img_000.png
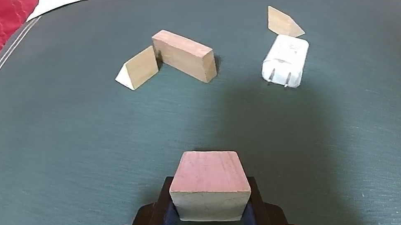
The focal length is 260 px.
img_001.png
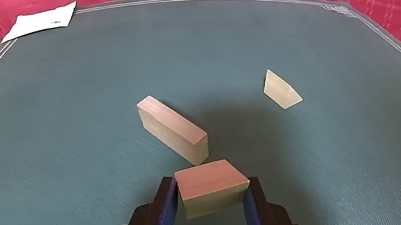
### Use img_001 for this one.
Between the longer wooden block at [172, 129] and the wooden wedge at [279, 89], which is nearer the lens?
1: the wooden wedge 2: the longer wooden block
2

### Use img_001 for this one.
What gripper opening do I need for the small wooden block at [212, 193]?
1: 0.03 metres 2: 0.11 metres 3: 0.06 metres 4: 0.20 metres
1

